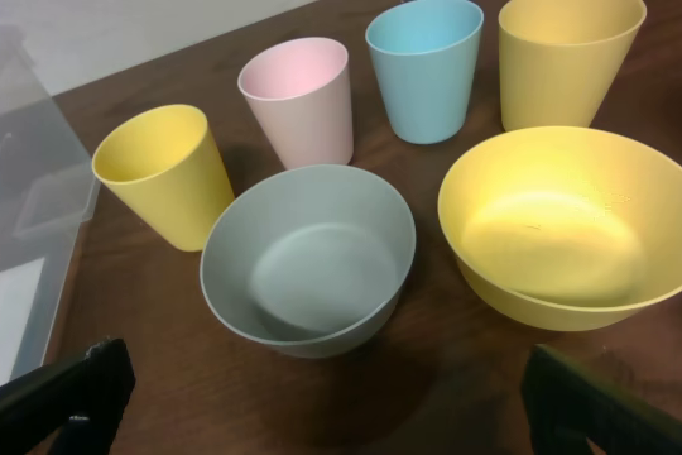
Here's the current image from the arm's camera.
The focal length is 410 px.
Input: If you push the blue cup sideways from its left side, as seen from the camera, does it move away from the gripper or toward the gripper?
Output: away from the gripper
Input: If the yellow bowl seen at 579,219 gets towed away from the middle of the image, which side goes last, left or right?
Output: left
